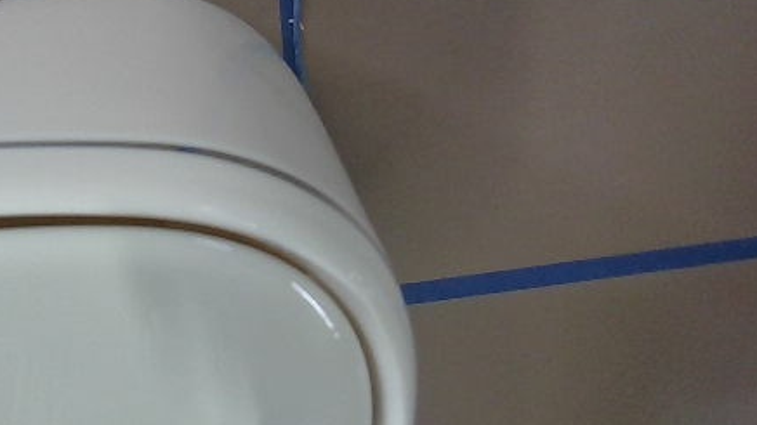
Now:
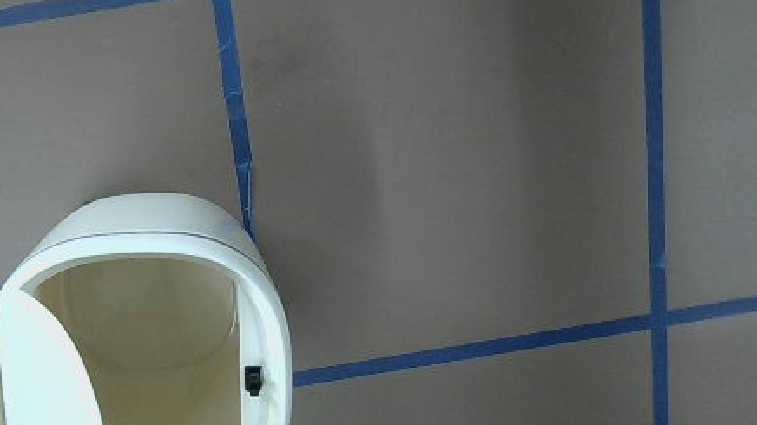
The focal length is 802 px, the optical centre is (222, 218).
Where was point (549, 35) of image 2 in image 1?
out of view
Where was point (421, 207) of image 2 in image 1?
[614, 24]
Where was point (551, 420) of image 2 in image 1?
[735, 358]
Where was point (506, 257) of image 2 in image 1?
[740, 117]
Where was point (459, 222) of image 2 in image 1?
[676, 54]
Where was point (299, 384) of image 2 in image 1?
hidden
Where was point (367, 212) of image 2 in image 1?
[514, 32]
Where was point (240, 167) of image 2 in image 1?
out of view
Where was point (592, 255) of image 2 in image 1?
out of view
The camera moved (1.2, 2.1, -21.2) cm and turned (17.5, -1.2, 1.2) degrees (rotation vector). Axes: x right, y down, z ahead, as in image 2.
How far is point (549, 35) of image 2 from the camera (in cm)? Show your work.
Same point in image 1: out of view, so can't triangulate
Depth: about 44.7 cm
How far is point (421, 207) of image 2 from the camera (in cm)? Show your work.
Same point in image 1: (614, 24)
Lens distortion: small
With the camera's turn undone = (614, 24) rotated by (-17.5, 1.2, -1.2) degrees = (622, 264)
Parallax in x = 622 - 421 = 201 px
Pixels from centre = 622 - 222 = 400 px
Depth = (focal length * move right - pixels from centre * move ahead) / parallax = (802 * 1.2 - 400 * (-21.2)) / 201 = (962.4 - (-8480)) / 201 = 9442.4 / 201 = 47.0 cm
